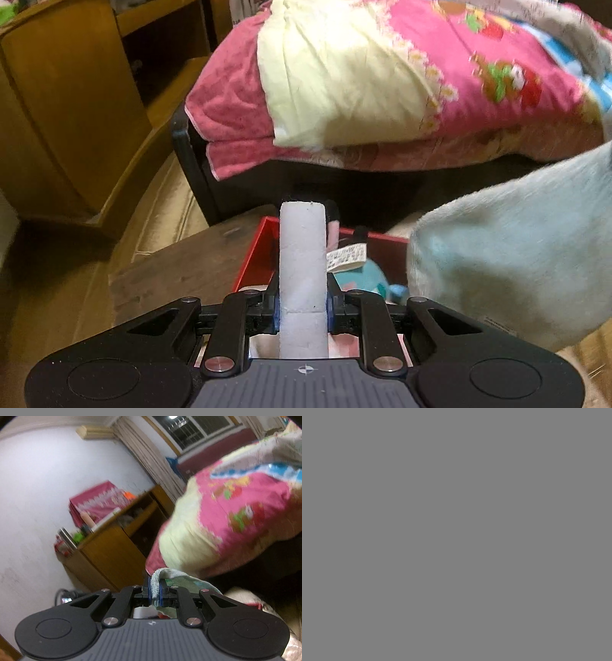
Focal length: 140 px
The camera's distance to pixel (205,477) comes out to 0.90 m.
Seen from the camera, pixel (259,542) lies at a depth of 0.30 m.
Pixel (152,446) lies at roughly 2.19 m from the camera.
The distance separating pixel (114,451) and pixel (175,483) is roughly 1.28 m.
The range from the camera to pixel (226,605) is 0.07 m.
From where the picture was taken, pixel (114,451) is about 2.04 m away.
